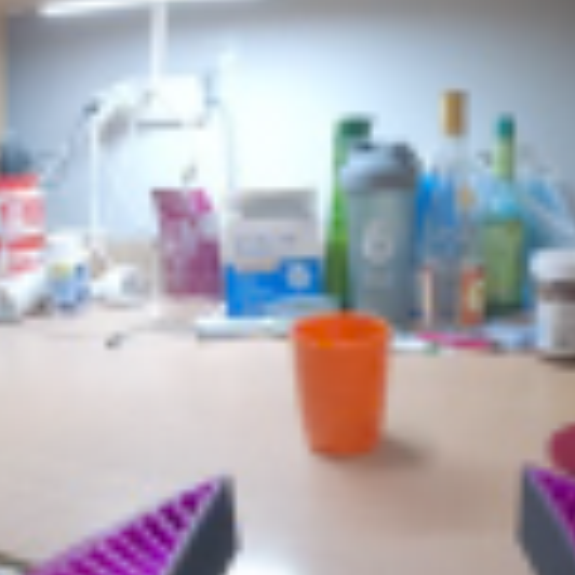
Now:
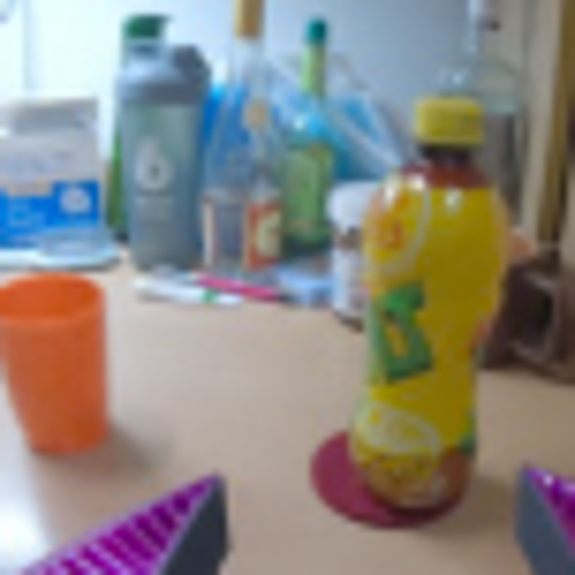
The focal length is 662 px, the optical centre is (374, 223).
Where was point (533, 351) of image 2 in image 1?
out of view
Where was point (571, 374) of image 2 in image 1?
out of view
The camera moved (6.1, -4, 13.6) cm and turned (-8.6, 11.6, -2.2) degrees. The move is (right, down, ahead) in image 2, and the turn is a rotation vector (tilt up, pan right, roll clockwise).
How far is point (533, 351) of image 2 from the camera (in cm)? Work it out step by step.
In image 1: out of view, so can't triangulate
Estimated depth ≈ 50.4 cm
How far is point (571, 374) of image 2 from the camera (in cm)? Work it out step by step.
In image 1: out of view, so can't triangulate
Estimated depth ≈ 49.3 cm
